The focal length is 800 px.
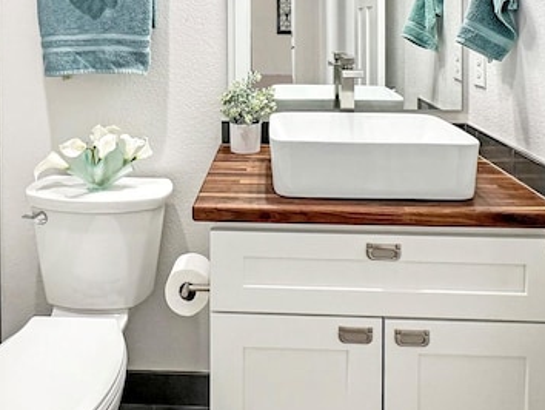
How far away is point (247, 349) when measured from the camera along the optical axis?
168 cm

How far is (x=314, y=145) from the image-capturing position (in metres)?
1.65

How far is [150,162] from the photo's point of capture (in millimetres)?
2467

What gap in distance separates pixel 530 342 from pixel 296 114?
957 mm

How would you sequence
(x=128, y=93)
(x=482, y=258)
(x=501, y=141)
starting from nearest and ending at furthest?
(x=482, y=258) < (x=501, y=141) < (x=128, y=93)

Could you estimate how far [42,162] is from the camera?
7.62ft

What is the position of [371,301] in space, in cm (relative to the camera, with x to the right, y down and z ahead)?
(20, 20, 165)

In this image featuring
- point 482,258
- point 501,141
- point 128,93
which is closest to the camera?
point 482,258

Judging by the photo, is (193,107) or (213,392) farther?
(193,107)

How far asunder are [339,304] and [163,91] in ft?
3.48

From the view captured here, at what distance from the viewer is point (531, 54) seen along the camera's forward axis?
1.79 m

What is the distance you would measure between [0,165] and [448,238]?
147 cm

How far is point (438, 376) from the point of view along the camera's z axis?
1666 mm

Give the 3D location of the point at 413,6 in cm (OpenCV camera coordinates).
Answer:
(42, -59, 235)

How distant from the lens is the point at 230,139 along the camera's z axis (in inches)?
94.8

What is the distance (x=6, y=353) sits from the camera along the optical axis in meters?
1.87

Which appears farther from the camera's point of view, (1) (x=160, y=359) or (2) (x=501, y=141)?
(1) (x=160, y=359)

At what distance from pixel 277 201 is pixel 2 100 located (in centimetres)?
116

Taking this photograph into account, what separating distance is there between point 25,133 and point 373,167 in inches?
49.4

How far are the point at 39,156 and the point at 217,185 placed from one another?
2.79 feet

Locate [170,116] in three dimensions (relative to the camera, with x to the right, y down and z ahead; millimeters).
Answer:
(-315, -272, 2443)

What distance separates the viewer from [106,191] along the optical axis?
2.24 metres
